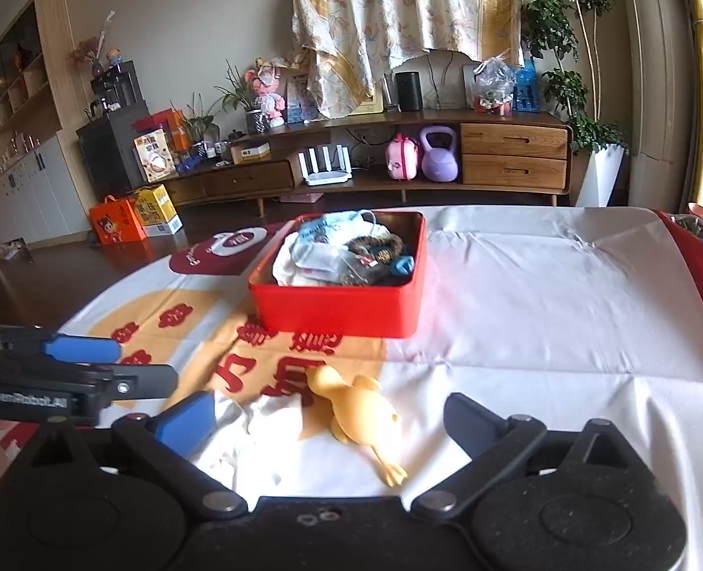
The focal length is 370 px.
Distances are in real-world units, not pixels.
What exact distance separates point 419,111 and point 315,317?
1.657 meters

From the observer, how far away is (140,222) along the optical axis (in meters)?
2.117

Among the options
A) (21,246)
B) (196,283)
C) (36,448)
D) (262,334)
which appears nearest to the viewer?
(36,448)

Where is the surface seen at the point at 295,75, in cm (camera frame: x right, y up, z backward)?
(-29.8, 118.7, -179.6)

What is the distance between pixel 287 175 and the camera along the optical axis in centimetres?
183.7

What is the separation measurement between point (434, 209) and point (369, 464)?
1.607 feet

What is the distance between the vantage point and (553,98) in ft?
4.775

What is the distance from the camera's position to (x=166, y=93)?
2.021 m

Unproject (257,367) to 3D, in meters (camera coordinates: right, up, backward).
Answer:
(-0.099, -0.086, -0.369)

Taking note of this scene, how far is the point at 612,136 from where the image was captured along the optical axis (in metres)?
1.263

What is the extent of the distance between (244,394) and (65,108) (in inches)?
122.29

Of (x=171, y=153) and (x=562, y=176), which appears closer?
(x=562, y=176)

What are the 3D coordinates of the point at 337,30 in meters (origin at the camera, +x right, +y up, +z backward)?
(-0.052, 1.302, -1.532)

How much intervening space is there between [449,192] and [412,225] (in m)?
1.469

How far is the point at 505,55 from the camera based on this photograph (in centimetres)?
136.5

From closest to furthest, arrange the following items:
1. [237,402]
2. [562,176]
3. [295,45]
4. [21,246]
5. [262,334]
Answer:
[237,402]
[262,334]
[562,176]
[295,45]
[21,246]

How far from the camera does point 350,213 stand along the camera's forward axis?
479mm

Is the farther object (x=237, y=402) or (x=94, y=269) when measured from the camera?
(x=94, y=269)

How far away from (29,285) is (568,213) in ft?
10.773

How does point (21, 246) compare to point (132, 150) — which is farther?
point (21, 246)

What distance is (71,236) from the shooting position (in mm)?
2588

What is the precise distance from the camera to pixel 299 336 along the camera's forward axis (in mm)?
407

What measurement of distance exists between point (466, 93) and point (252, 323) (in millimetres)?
1790
